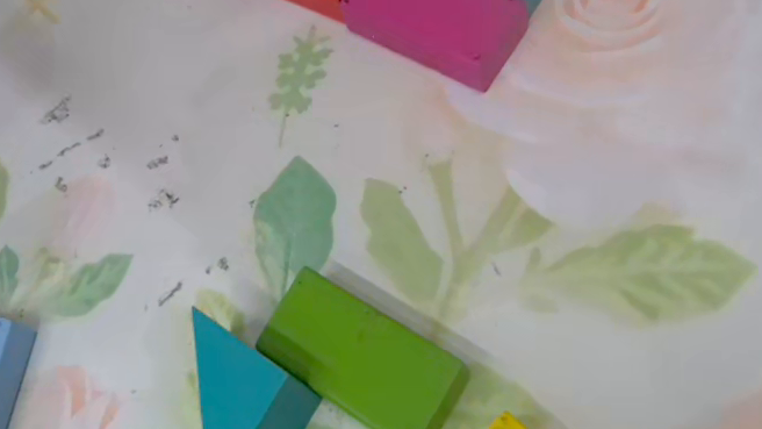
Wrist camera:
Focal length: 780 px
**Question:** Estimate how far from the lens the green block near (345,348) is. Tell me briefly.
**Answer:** Depth: 23.4 centimeters.

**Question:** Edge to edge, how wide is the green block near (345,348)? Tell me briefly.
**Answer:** I'd put it at 2.9 centimeters.

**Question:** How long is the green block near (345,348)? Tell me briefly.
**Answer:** That's around 6.0 centimeters.

